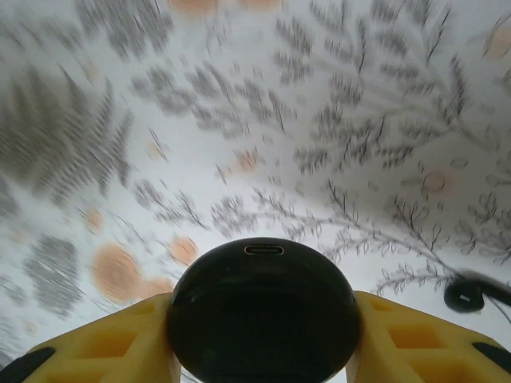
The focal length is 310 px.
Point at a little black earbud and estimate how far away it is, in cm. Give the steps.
Position in the image: (467, 293)
Endpoints: (476, 277), (478, 310)
Span in the image = √((478 - 476)² + (310 - 277)²) = 33 px
Physical span ≈ 1.5 cm
Depth = focal length × physical span / span in the image = 310 × 1.5 / 33 = 14.1 cm
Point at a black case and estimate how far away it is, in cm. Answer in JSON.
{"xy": [264, 307], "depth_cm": 7.4}
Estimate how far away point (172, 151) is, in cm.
19.3
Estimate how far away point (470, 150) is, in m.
0.143
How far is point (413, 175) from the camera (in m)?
0.151
